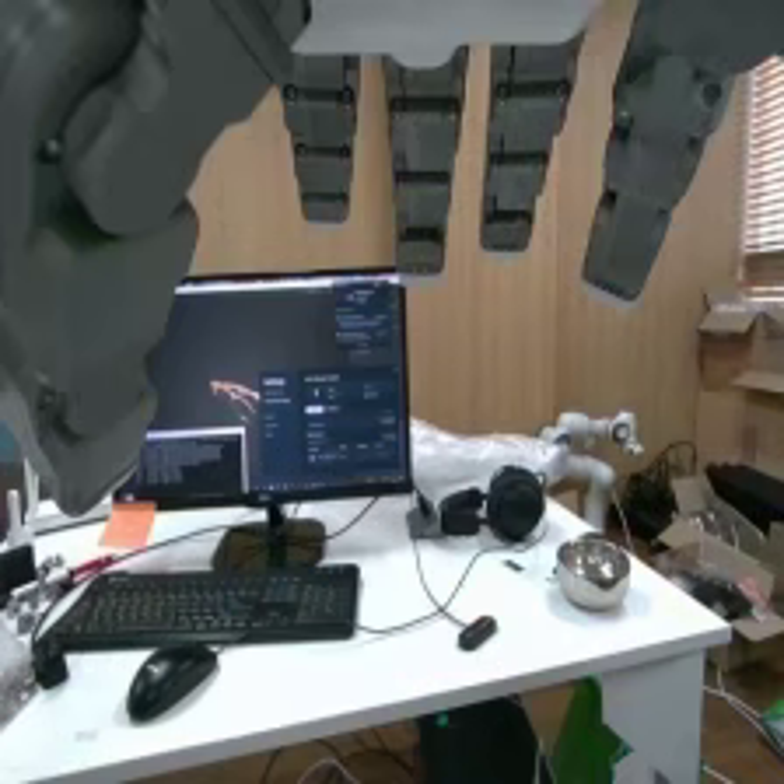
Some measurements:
When painting this scene from back to front, would the monitor near [292, 386] be painted after the mouse near [166, 677]?
[A] no
[B] yes
Answer:
A
Once the photo is flipped top to bottom, which side of the frame holds the keyboard near [117, 610], left or right?
[A] left
[B] right
Answer:
A
Suppose we store range-from-camera for the mouse near [166, 677] and the monitor near [292, 386]. Which gets the maximum of the two ranges, the mouse near [166, 677] or the monitor near [292, 386]?
[A] the mouse
[B] the monitor
Answer:
B
If the camera turned toward the keyboard near [117, 610] and badly overshot, from which edge of the view would the keyboard near [117, 610] leave, right or left?
[A] right
[B] left
Answer:
A
Suppose someone mistakenly exchanged the positions of the mouse near [166, 677] and the monitor near [292, 386]. Would the mouse near [166, 677] end up on the left or right of the monitor near [292, 386] from this camera's view?
[A] right
[B] left
Answer:
A
Taking image rows numbered from the top, is the row of the monitor near [292, 386] minus the row of the mouse near [166, 677] negative or positive?
[A] negative
[B] positive
Answer:
A
